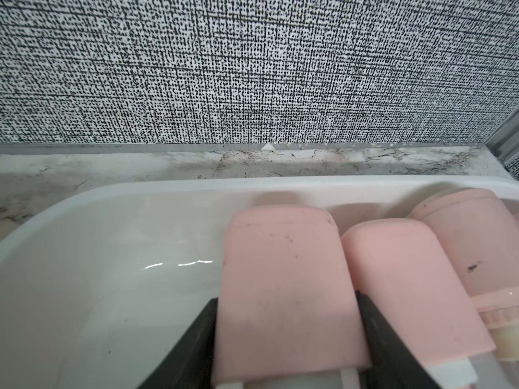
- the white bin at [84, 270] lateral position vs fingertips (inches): left: 4.7
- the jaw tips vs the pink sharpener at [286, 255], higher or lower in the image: lower
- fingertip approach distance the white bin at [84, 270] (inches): 1.2
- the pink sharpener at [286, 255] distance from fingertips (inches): 1.1
